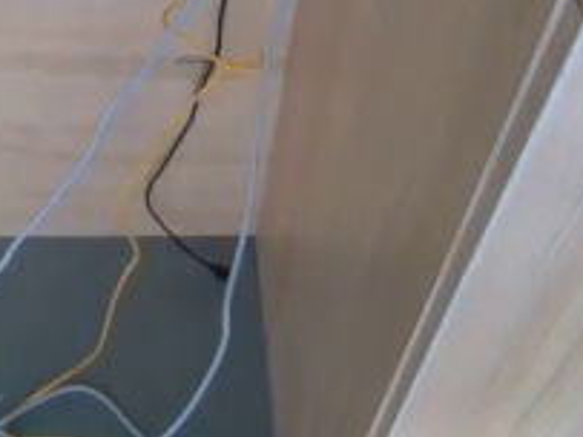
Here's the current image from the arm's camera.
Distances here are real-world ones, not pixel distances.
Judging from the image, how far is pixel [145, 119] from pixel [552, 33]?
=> approximately 752 mm
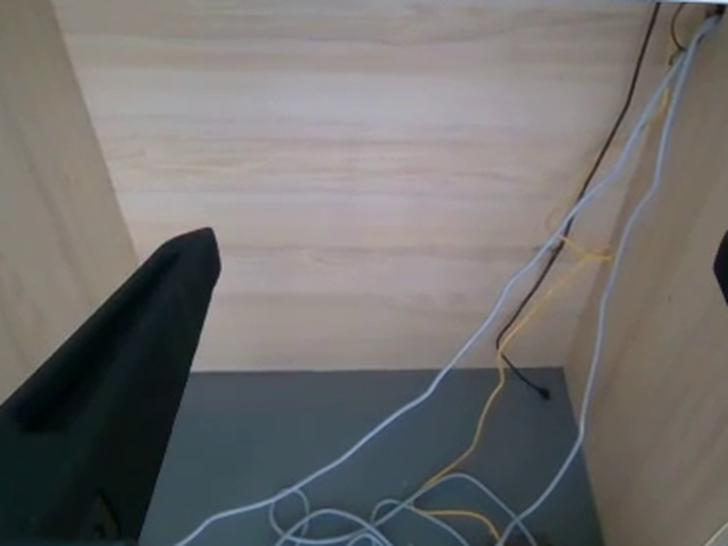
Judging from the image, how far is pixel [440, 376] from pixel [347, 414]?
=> approximately 183 mm
